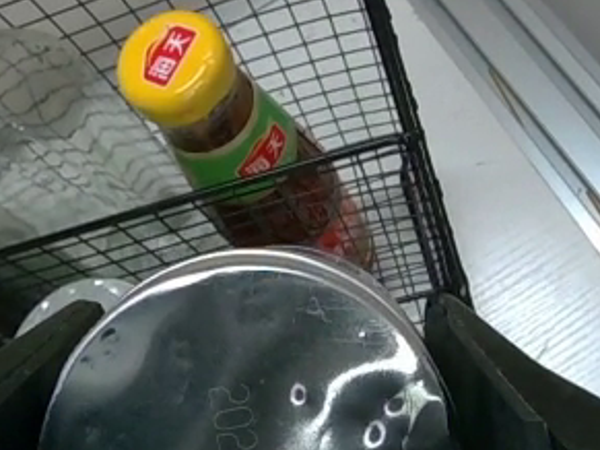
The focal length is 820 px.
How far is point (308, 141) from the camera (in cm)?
29.4
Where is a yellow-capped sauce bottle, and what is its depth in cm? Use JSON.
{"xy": [229, 133], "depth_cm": 24.5}
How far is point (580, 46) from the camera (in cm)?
47.4
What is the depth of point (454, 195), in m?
0.438
